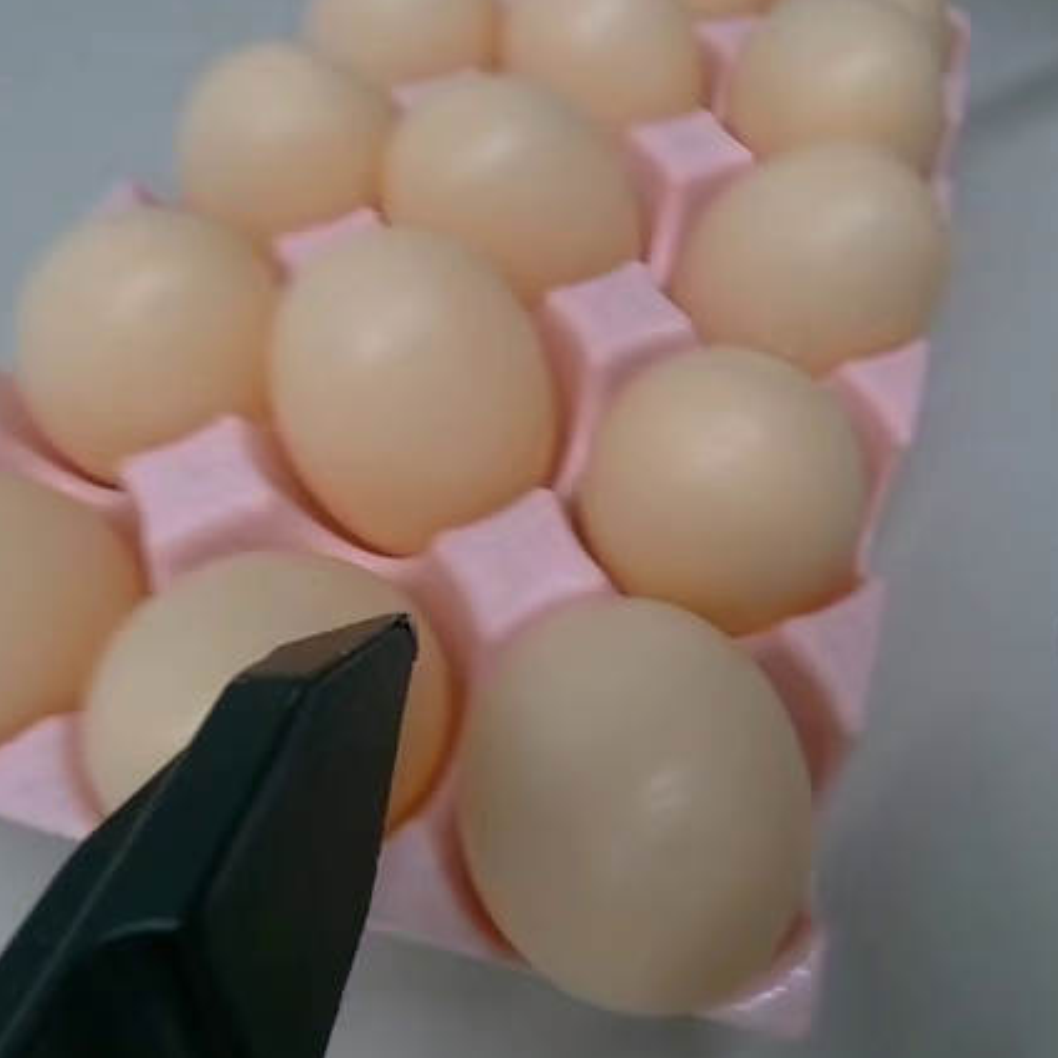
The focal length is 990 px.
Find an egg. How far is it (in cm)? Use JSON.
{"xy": [632, 789], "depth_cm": 9.4}
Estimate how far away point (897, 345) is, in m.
0.147
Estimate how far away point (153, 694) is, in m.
0.098
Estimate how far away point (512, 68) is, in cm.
17.8
